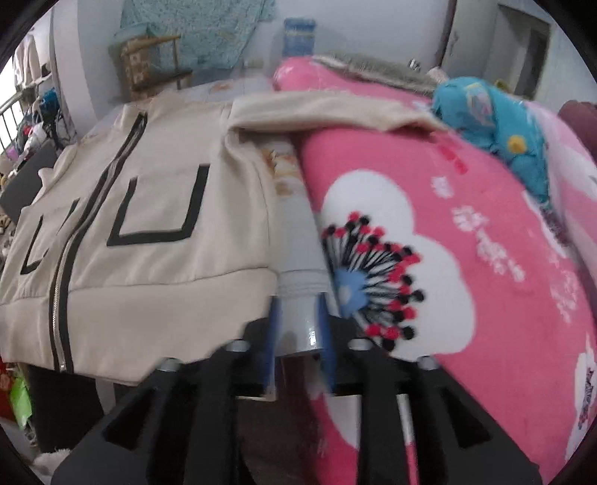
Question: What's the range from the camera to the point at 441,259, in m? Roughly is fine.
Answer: About 0.18 m.

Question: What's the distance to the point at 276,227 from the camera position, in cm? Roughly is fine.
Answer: That's 21 cm.

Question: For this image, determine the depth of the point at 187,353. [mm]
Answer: It's about 141 mm away.

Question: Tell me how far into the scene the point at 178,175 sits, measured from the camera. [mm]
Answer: I'd estimate 258 mm.

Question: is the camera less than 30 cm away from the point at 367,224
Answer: Yes

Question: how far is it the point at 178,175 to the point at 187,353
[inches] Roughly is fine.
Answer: 9 in or so.

